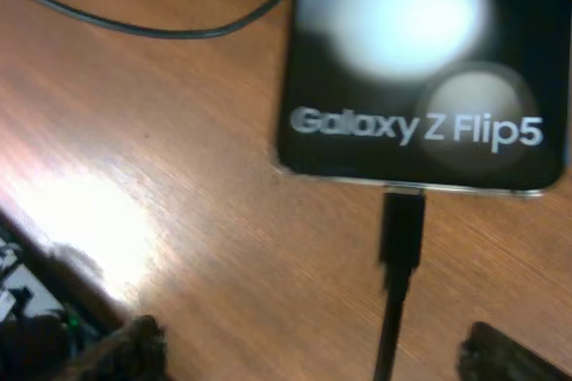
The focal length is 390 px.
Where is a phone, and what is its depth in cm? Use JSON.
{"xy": [427, 98], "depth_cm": 9.5}
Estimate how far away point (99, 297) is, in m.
0.361
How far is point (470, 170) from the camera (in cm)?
9.0
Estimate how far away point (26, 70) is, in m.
0.429
